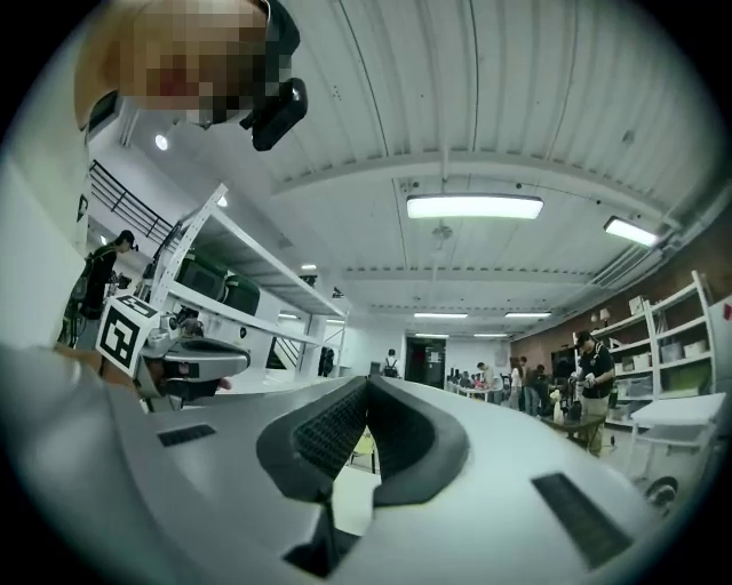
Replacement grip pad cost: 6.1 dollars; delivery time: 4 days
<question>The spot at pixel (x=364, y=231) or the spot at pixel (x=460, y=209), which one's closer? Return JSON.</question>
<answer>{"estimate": "spot at pixel (x=460, y=209)"}</answer>
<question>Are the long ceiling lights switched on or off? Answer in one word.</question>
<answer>On</answer>
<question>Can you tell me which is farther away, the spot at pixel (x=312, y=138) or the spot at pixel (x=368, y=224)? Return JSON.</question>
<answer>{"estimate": "spot at pixel (x=368, y=224)"}</answer>
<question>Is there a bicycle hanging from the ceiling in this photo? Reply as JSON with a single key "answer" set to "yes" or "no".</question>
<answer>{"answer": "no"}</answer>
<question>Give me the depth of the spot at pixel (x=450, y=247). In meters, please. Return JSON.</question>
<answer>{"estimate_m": 2.3}</answer>
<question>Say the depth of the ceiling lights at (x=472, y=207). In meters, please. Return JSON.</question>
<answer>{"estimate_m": 1.2}</answer>
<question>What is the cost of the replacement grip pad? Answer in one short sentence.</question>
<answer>The replacement grip pad costs 6.1 dollars.</answer>
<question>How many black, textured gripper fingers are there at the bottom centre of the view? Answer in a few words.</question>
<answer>Two gripper fingers</answer>
